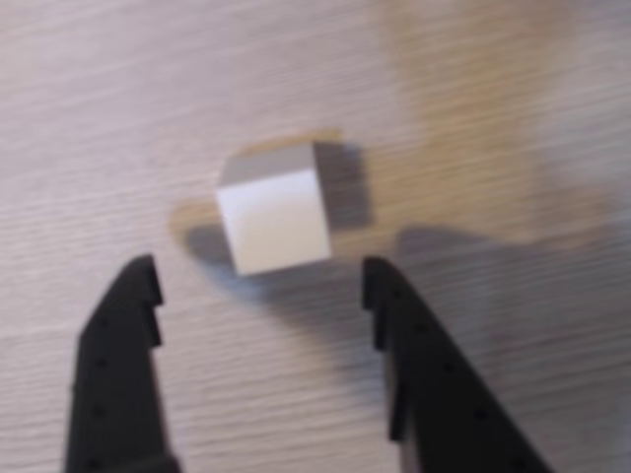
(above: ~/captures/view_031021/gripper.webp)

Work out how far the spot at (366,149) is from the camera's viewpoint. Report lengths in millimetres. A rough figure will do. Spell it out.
one hundred twenty-six millimetres
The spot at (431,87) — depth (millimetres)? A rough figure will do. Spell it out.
one hundred twenty-four millimetres
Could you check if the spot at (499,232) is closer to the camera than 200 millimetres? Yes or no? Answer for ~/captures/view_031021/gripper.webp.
yes
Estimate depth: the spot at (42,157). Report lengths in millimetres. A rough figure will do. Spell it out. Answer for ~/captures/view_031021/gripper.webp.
one hundred twenty-four millimetres
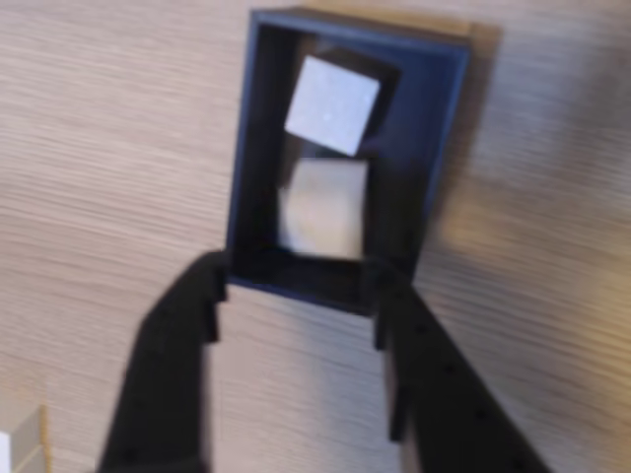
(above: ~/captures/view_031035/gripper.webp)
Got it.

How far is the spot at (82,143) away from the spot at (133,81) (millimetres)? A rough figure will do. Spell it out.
thirty-four millimetres
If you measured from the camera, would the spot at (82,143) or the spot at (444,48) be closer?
the spot at (444,48)
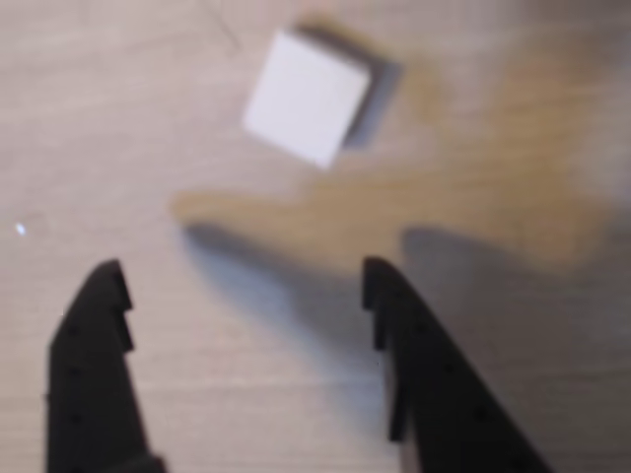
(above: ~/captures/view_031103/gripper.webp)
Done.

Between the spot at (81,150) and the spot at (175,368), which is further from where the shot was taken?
the spot at (175,368)
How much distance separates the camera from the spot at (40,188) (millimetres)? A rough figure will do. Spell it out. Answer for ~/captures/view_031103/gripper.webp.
ninety-seven millimetres
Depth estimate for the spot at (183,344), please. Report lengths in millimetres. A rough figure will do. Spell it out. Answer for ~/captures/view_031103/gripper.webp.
one hundred fifteen millimetres
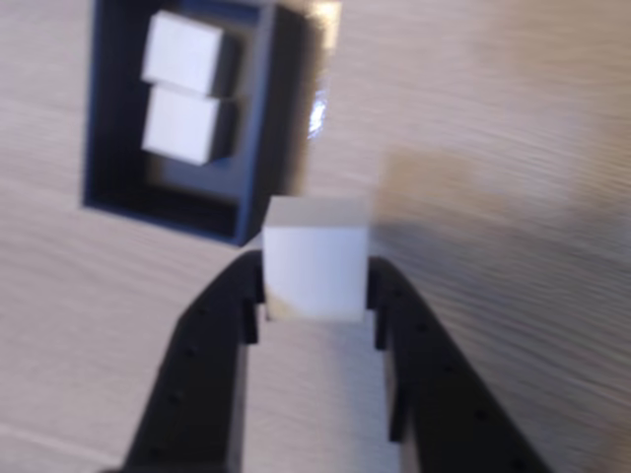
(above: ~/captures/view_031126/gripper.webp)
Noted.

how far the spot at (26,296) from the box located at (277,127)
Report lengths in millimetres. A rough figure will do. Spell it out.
one hundred sixty-three millimetres
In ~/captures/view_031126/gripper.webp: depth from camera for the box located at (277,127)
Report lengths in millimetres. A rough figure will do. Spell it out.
one hundred thirty-three millimetres
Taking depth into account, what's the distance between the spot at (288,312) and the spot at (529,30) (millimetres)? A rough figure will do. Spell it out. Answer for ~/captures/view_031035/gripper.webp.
one hundred thirty millimetres
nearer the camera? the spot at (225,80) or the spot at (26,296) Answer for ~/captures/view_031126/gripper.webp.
the spot at (225,80)
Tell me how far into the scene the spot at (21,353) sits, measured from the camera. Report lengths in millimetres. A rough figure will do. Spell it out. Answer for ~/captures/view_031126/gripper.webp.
one hundred eighty-seven millimetres
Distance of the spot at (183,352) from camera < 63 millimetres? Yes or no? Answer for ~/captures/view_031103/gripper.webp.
no
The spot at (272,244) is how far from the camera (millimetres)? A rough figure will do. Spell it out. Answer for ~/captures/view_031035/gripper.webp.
one hundred twenty-nine millimetres
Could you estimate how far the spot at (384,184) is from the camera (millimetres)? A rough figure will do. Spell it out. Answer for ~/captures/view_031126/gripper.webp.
one hundred fifty-one millimetres
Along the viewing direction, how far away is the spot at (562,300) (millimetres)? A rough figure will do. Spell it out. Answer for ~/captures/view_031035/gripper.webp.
one hundred twenty-nine millimetres
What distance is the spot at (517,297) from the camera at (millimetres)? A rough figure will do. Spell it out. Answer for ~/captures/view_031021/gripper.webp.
one hundred thirty-five millimetres
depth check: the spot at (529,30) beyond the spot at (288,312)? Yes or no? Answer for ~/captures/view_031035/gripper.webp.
no
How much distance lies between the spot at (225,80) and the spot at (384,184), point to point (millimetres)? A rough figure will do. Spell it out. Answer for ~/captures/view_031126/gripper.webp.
seventy-nine millimetres
